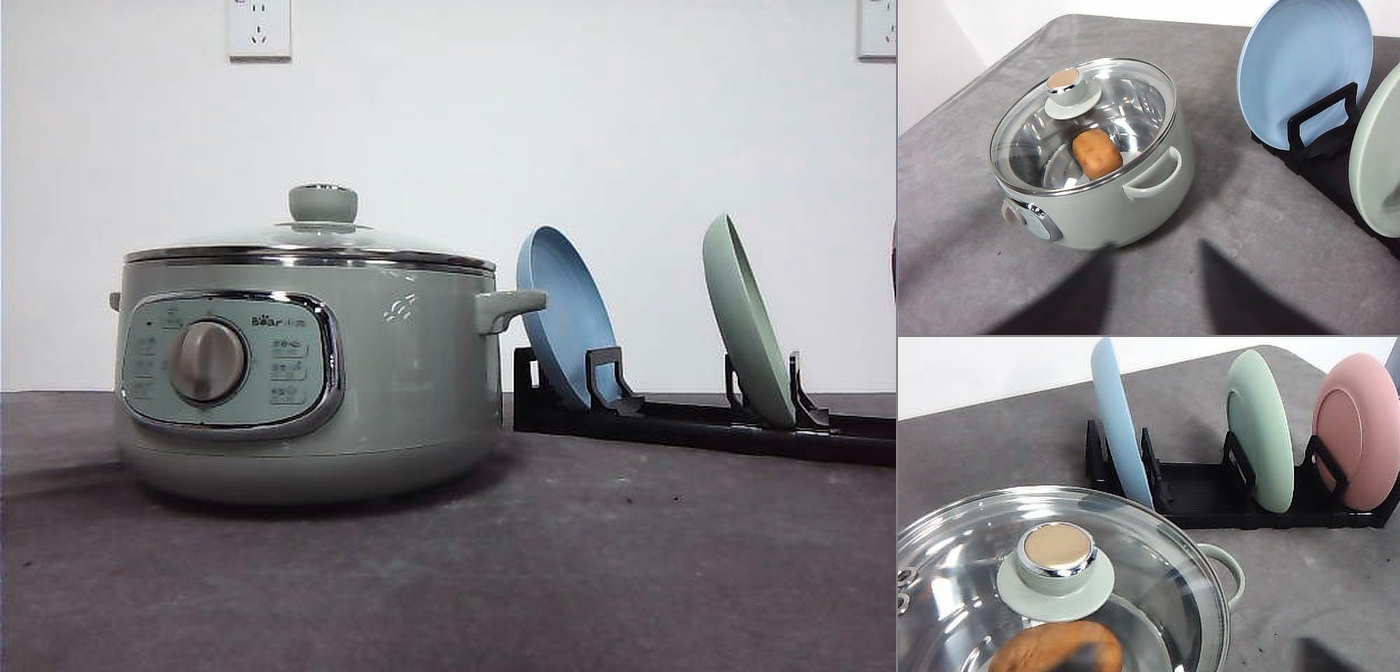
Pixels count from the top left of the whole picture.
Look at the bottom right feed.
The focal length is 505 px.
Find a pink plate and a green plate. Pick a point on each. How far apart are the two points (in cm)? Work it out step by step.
Pink plate: pixel (1359, 426), depth: about 60.4 cm
Green plate: pixel (1261, 426), depth: about 55.8 cm
Gap across the image: about 12.2 cm
Depth gap = 60.4 - 55.8 = 4.6 cm
Straight-line distance = sqrt(gap across the image^2 + depth gap^2) = sqrt(12.2^2 + 4.6^2) = 13.0 cm
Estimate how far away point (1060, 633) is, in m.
0.372
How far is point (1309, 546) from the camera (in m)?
0.660
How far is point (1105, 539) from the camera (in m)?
0.431
